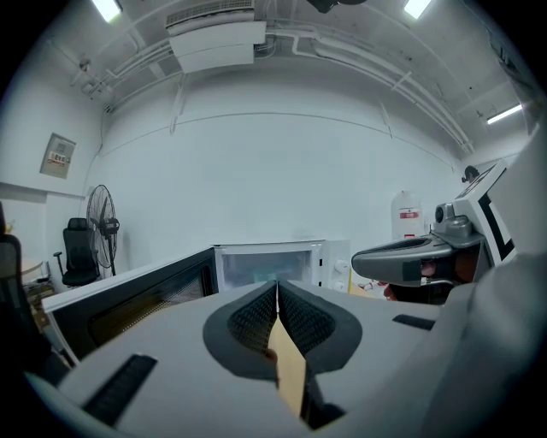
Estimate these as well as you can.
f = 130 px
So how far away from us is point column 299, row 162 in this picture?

104.7 cm

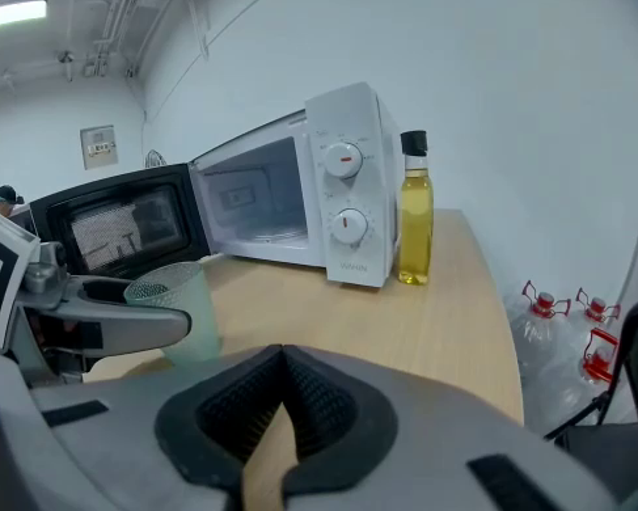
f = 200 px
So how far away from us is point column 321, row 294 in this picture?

28.1 cm

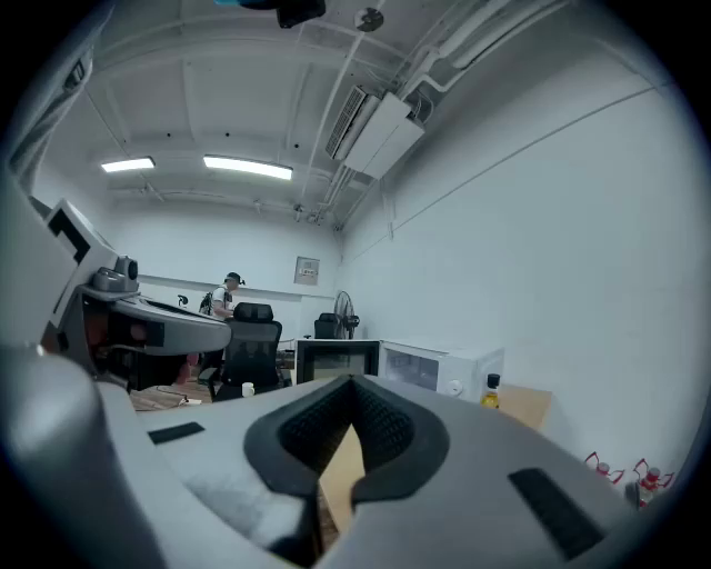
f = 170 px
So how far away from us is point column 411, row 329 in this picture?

142.0 cm

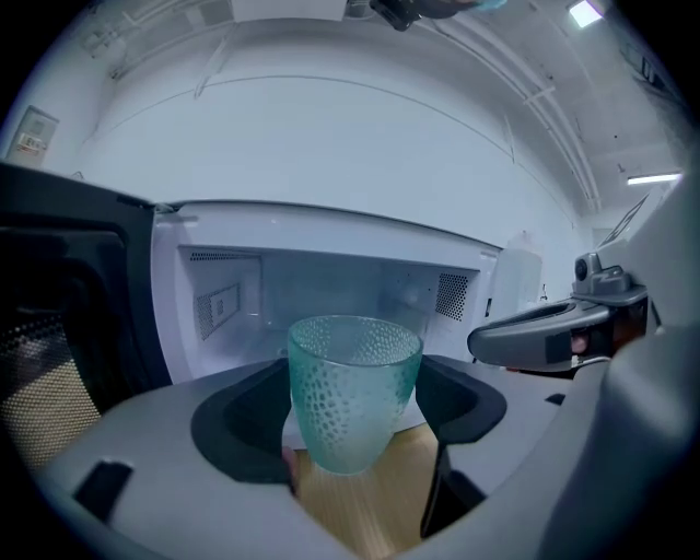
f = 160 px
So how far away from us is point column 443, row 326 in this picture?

20.1 cm

